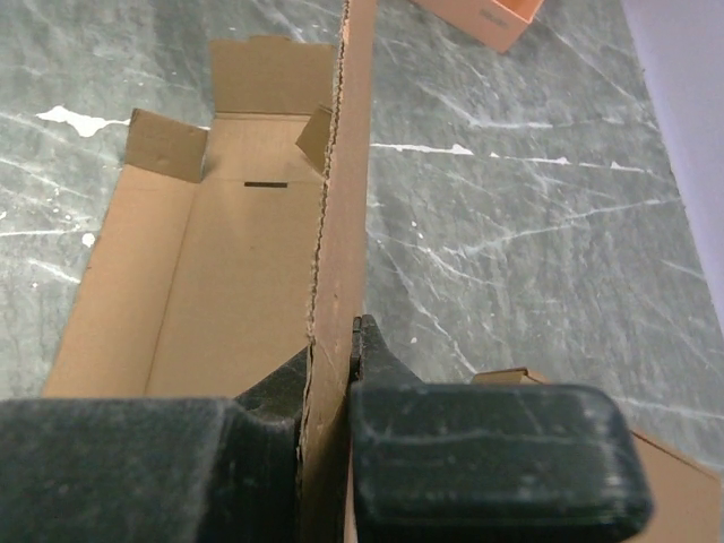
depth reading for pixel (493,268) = 37.6cm
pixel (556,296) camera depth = 39.2cm
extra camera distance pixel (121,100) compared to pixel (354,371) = 20.7cm
